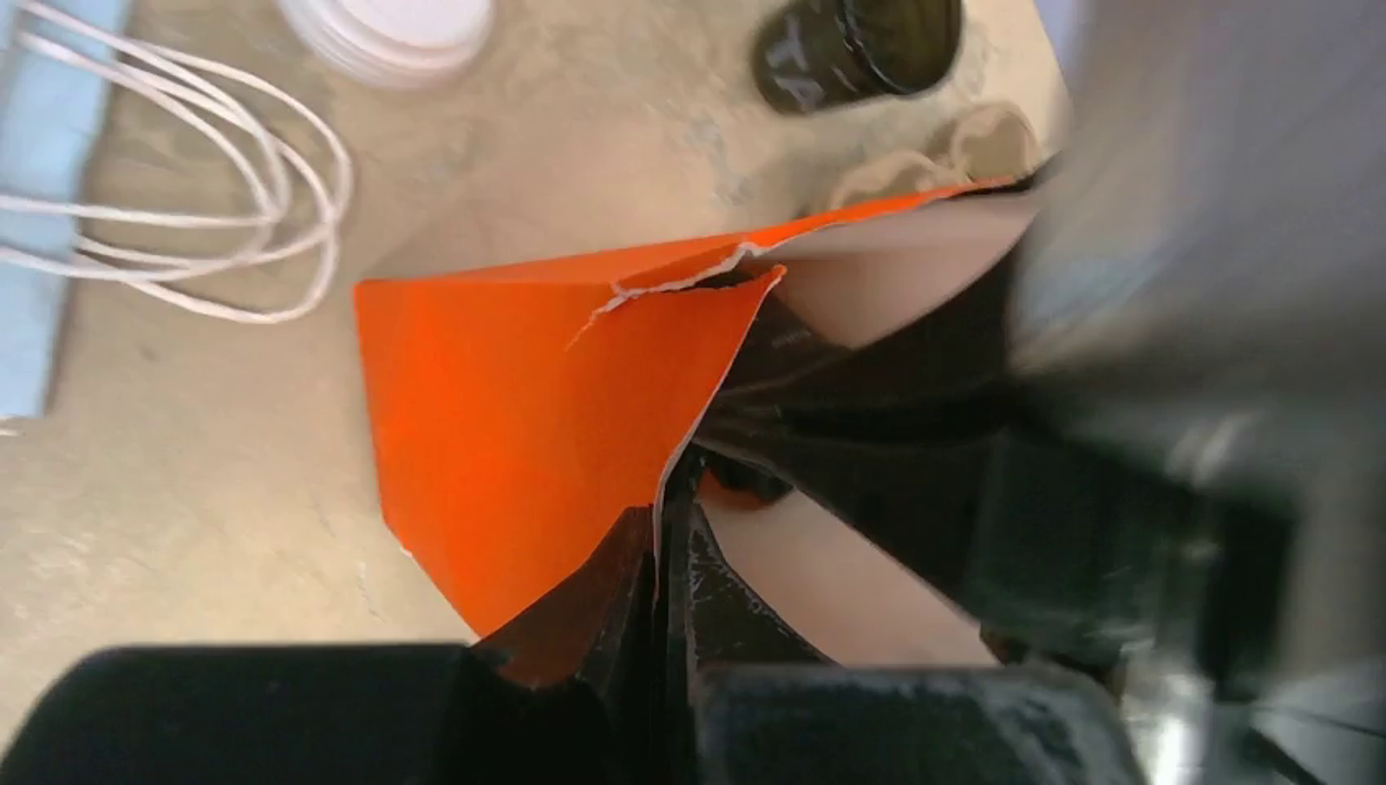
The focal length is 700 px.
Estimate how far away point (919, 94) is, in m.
0.366
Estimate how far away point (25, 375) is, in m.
0.259
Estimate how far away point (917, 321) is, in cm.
11.6
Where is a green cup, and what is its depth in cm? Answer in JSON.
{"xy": [844, 53], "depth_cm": 35.5}
